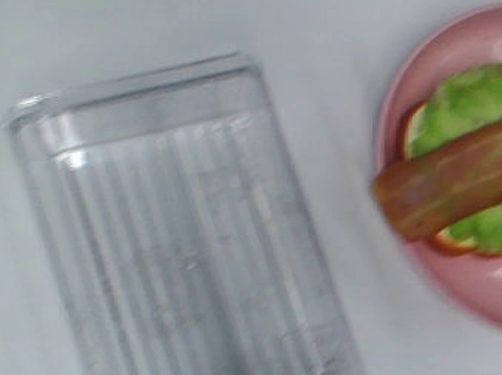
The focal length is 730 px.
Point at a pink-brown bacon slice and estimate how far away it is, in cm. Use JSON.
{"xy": [471, 174], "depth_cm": 41.1}
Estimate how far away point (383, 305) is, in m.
0.43
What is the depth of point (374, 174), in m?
0.44
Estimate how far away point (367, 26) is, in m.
0.46
